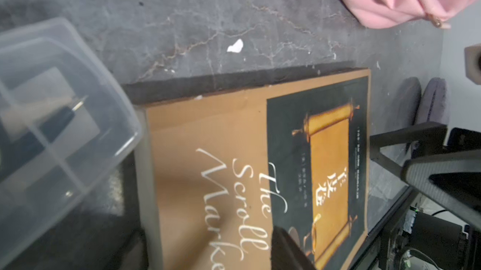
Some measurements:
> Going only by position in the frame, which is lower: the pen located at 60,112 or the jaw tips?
the jaw tips
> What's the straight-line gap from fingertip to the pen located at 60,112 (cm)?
6.8 centimeters
